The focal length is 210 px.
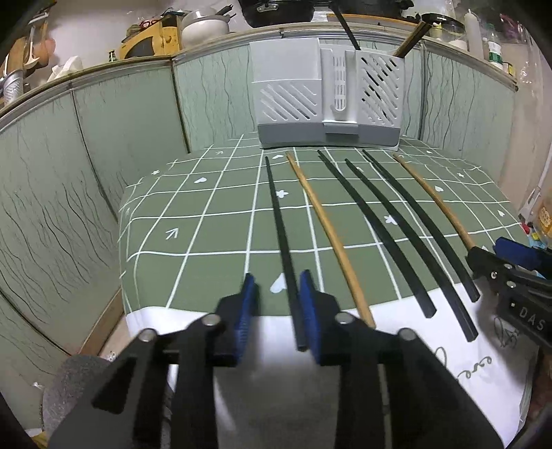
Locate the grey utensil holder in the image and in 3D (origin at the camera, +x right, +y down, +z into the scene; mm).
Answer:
(324, 100), at (74, -193, 271)

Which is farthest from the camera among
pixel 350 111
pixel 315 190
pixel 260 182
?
pixel 350 111

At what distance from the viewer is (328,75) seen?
0.803 ft

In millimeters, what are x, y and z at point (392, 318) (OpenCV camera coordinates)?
(67, 51, 101)

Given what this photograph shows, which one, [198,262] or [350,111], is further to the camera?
[350,111]

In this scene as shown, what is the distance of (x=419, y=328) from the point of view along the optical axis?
9.2 cm

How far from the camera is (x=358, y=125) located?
0.922ft

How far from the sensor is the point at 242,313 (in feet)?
0.280

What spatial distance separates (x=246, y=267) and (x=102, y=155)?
630mm

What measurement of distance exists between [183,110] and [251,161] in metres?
0.674

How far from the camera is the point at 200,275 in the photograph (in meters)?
0.137

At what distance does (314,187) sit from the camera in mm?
211

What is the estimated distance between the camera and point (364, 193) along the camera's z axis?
0.196 meters

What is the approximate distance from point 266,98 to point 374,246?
0.849 ft

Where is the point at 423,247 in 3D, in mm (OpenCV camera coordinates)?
(115, 14, 136)

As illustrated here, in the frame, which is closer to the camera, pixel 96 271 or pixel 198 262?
pixel 198 262

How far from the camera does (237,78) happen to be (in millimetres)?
591

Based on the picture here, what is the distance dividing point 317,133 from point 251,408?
330 mm
